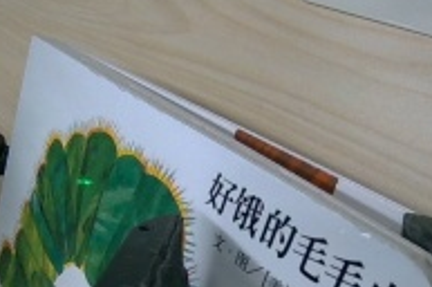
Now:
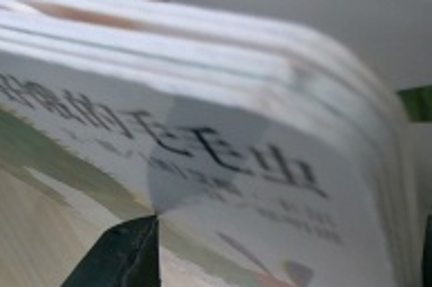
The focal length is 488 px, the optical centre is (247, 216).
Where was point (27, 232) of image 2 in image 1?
out of view
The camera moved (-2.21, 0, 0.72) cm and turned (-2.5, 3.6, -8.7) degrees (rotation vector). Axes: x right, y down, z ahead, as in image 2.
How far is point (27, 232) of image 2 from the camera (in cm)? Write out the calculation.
Match in image 1: out of view, so can't triangulate
Depth by eye ≈ 22.2 cm
